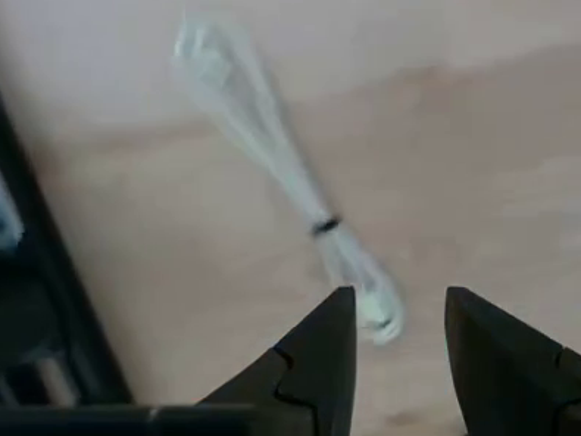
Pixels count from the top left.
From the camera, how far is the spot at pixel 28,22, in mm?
242 mm
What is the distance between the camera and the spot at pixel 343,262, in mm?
242 mm
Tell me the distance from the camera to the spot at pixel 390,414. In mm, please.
267 mm
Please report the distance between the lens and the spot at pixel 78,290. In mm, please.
266 mm
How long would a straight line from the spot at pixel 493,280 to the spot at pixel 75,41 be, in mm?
232 mm
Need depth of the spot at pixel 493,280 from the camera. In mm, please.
225 mm
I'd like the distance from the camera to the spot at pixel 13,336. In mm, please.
226 mm
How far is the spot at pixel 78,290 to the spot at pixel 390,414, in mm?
183 mm
